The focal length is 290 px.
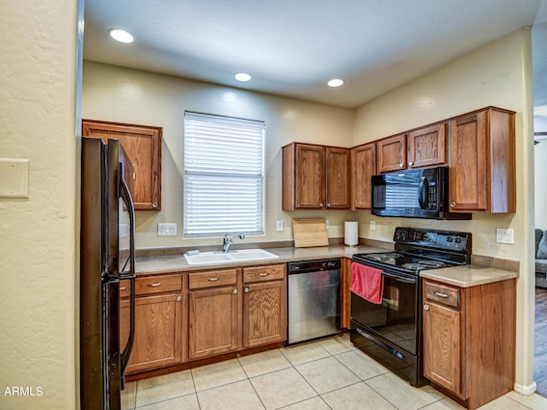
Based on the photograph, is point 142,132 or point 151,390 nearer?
point 151,390

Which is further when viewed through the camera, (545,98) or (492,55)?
(545,98)

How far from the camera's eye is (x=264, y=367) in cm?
254

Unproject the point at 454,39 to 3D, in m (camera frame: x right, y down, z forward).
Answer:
(1.48, -1.35, 2.30)

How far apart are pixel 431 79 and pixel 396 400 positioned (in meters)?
2.89

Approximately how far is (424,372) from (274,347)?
1.33m

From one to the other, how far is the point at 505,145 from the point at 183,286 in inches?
110

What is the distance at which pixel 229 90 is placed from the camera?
3275 mm

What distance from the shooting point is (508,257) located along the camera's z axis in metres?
2.21

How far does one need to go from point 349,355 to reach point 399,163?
195cm

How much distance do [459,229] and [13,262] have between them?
9.96 ft

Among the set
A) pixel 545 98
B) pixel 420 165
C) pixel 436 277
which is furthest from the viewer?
pixel 545 98

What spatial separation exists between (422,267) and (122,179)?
7.44ft

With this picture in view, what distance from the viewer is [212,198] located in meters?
3.23

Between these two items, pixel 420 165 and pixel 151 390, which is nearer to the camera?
pixel 151 390

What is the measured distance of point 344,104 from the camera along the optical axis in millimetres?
3834

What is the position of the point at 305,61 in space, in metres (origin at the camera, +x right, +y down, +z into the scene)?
(0.30, -1.35, 2.71)

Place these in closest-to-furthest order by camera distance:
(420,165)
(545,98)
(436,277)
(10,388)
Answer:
(10,388) < (436,277) < (420,165) < (545,98)

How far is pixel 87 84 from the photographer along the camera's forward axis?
8.96ft

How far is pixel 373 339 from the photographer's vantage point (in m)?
2.64

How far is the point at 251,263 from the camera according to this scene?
8.77ft

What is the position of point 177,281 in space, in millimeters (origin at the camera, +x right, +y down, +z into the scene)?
(-793, 636, 2434)

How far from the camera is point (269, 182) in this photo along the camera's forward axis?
11.4 ft
